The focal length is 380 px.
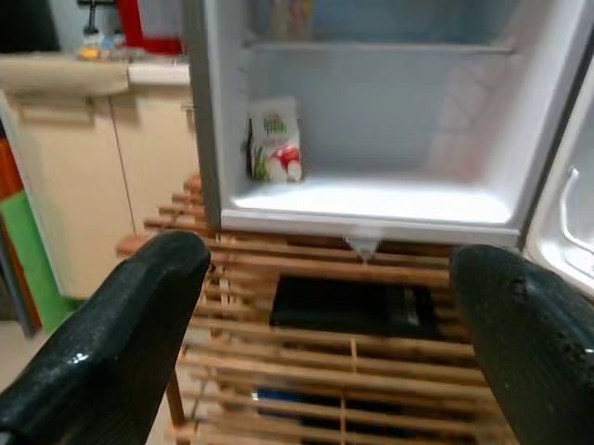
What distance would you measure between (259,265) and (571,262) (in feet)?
0.971

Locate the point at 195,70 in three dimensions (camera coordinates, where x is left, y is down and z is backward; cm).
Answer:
(10.9, -15.9, -40.5)

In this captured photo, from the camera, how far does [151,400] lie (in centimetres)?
7.2

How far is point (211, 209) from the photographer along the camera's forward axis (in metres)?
0.480

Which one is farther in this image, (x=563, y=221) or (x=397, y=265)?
(x=397, y=265)

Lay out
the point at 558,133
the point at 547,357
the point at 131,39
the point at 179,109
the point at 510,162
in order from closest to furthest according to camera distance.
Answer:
the point at 547,357 < the point at 558,133 < the point at 510,162 < the point at 179,109 < the point at 131,39

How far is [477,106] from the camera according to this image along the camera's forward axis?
552mm

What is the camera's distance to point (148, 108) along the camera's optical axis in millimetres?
888

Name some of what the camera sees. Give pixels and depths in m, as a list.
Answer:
- carton [275, 139]: 0.527 m

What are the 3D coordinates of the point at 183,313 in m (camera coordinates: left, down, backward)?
(0.026, 0.022, -0.085)

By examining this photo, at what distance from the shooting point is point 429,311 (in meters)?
0.571

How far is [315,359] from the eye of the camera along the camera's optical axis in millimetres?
537

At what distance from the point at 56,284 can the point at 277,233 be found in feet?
3.295

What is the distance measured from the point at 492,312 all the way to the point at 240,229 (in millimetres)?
421

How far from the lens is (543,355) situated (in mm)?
65

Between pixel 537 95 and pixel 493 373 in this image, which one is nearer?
pixel 493 373

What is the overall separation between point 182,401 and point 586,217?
26.71 inches

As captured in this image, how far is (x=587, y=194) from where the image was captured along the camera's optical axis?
304 millimetres
